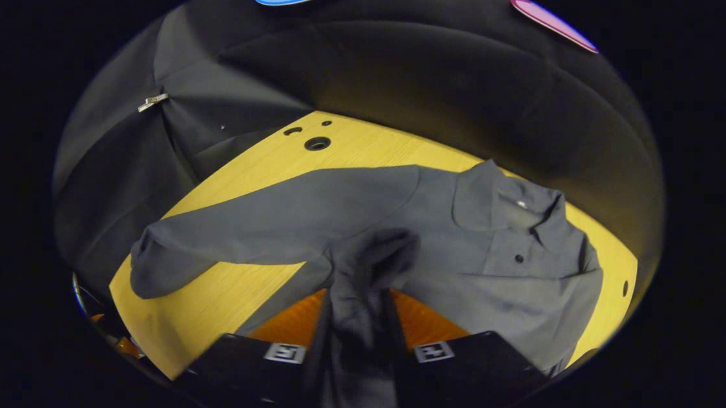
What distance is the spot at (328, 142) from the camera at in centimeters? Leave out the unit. 37.5
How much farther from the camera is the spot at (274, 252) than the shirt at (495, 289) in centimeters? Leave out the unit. 4.6
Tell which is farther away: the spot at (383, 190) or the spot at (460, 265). spot at (383, 190)
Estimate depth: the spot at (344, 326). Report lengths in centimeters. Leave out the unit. 12.4
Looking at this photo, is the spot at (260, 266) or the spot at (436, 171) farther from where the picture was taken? spot at (436, 171)
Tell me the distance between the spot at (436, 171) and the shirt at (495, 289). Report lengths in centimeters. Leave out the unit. 20.5
